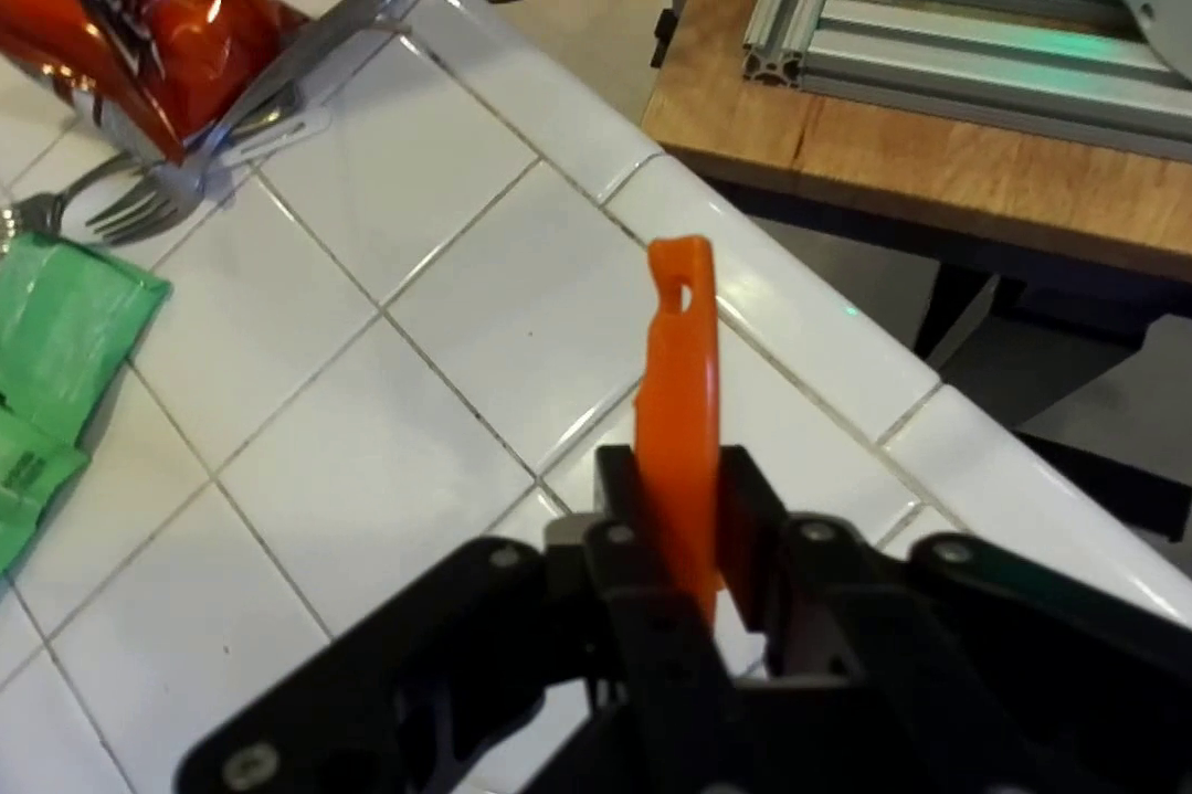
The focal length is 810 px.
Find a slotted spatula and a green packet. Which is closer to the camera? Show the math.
Slotted spatula: at (682, 374), depth ≈ 16.0 cm
Green packet: at (27, 408), depth ≈ 39.9 cm
Compare the depths: 16.0 < 39.9
Answer: slotted spatula
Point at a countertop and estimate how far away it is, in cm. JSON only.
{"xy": [314, 474], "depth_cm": 37.5}
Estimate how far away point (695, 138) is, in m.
0.50
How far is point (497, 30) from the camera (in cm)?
40.1
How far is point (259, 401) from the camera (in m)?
0.39
